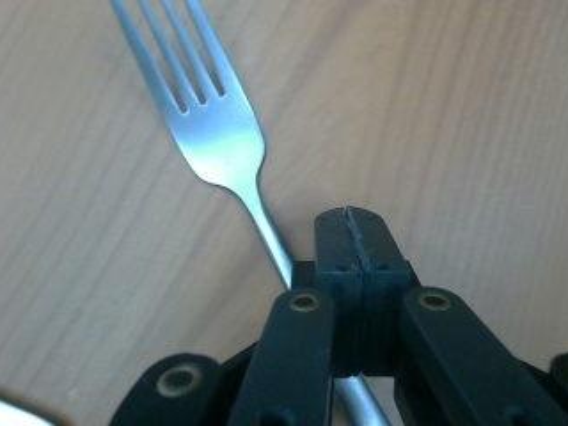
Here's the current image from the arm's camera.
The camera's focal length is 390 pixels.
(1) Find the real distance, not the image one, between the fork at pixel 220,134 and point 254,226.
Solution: around 1.2 inches
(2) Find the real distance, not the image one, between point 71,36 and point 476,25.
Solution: around 5.1 inches
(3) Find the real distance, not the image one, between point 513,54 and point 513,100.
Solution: around 0.6 inches
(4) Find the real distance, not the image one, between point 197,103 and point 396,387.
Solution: around 3.7 inches
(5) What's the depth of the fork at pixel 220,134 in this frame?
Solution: around 4.6 inches
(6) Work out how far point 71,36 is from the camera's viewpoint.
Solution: around 4.8 inches
